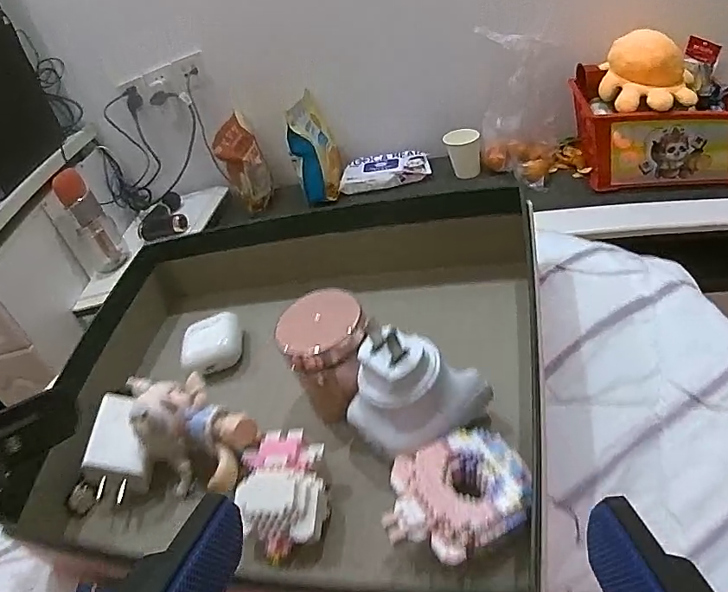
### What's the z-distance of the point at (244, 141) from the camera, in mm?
1165 mm

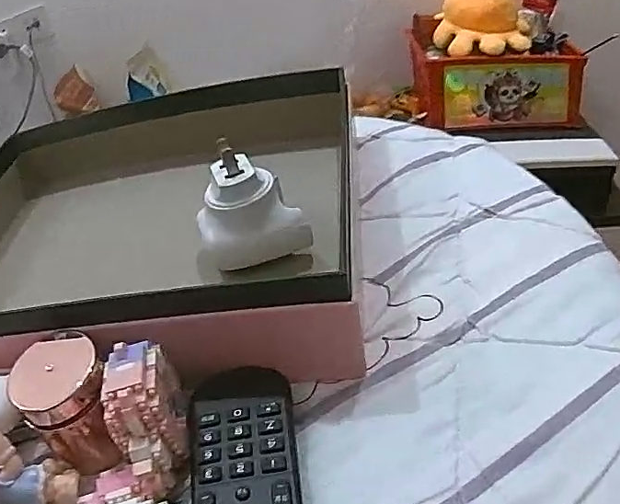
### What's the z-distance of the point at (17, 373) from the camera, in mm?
223 mm

